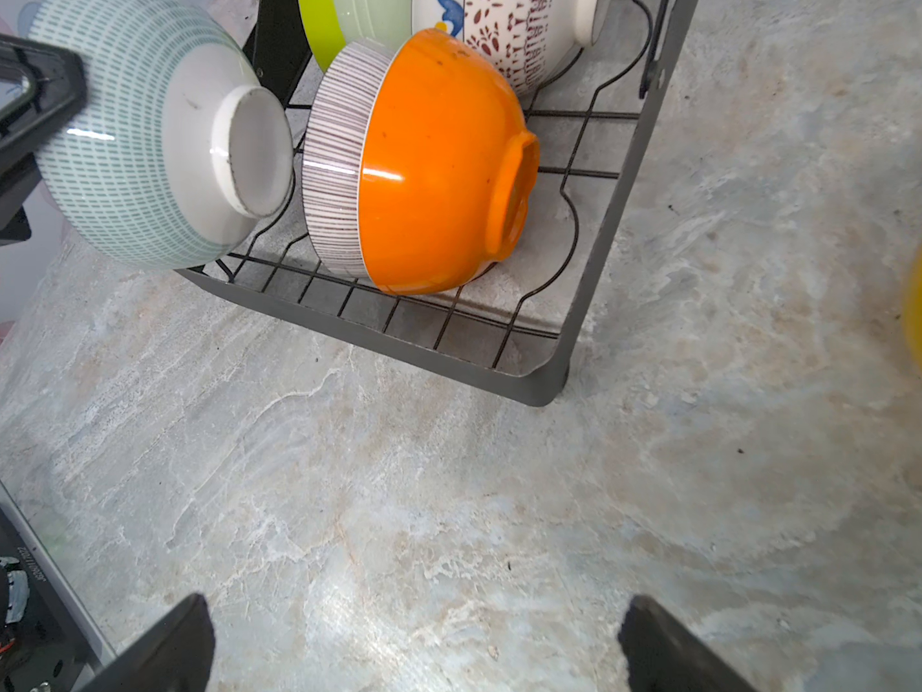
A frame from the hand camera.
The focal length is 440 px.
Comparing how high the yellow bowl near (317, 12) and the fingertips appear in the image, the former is higher.
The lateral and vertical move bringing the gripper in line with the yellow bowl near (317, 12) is 6.6 cm to the left and 15.3 cm up.
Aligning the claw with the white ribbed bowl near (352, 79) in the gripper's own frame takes 3.3 cm to the left and 11.1 cm up.
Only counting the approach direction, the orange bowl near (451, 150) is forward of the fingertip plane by 14.7 cm.
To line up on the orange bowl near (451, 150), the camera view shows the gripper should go up.
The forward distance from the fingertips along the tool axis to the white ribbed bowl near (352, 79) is 17.0 cm.
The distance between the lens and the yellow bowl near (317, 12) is 26.5 cm.
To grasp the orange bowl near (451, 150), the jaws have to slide right.
